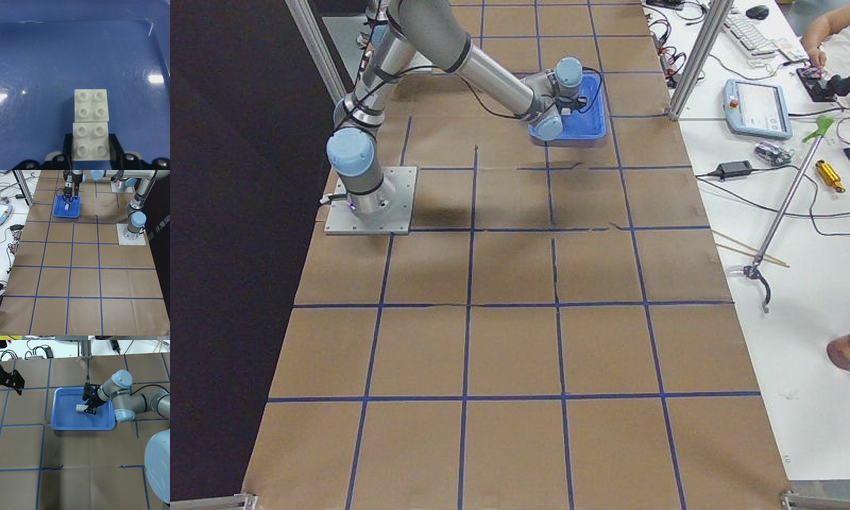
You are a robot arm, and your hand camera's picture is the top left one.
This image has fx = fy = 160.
fingertips to the tray located at (35, 63) under 200 millimetres? (Y/N) Y
